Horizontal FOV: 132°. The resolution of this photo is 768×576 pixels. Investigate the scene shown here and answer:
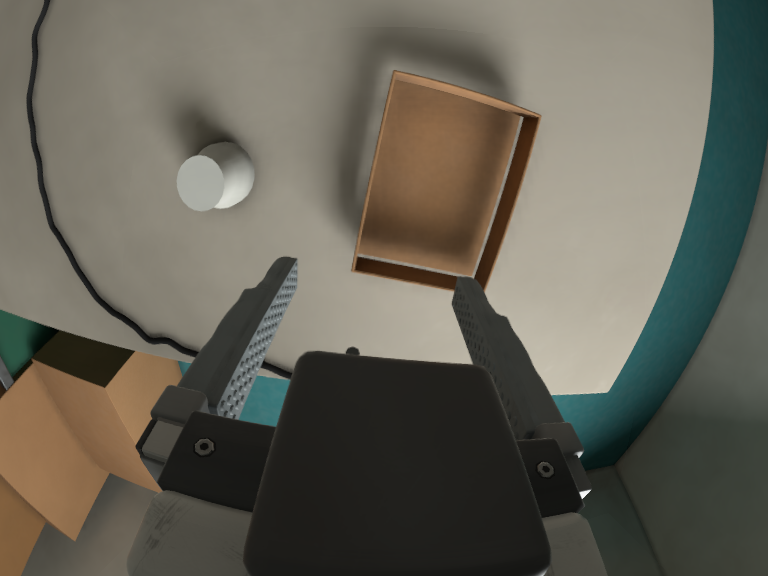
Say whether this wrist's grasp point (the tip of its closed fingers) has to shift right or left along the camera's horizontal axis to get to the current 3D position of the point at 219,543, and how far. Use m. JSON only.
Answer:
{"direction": "left", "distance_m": 0.021}

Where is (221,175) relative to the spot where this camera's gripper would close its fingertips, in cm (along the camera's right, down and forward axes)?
(-13.7, -9.4, 8.5)

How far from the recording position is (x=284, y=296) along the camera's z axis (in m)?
0.139

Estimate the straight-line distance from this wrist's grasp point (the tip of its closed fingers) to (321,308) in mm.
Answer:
223

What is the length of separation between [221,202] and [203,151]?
5.9 centimetres

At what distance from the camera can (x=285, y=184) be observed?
0.313 m

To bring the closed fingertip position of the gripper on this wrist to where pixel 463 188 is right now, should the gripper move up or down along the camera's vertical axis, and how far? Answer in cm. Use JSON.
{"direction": "up", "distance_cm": 9.5}

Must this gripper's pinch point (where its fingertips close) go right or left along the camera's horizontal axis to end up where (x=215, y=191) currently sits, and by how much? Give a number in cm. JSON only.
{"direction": "left", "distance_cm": 14.5}

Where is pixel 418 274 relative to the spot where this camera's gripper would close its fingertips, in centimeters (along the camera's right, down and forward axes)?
(3.7, -1.0, 15.4)

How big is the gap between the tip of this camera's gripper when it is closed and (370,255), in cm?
18.0

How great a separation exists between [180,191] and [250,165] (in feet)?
0.244

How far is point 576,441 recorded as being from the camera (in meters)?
0.072

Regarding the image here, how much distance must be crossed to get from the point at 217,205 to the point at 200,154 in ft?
0.180

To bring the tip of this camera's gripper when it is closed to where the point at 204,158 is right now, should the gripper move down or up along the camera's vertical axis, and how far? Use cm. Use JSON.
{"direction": "up", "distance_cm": 11.0}

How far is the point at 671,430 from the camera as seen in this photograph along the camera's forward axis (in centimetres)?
146.3

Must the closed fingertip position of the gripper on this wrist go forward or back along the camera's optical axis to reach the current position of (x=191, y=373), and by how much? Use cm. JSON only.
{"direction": "back", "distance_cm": 8.8}

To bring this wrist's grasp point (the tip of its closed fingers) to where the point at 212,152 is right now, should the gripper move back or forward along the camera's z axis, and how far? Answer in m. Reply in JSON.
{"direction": "forward", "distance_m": 0.098}

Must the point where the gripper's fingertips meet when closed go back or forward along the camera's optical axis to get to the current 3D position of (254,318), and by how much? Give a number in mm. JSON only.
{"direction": "back", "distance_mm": 58}

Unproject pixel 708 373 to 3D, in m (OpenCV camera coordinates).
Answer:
(1.945, 0.512, 1.267)

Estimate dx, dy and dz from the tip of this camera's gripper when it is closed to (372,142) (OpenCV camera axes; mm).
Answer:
(-7, -135, 127)
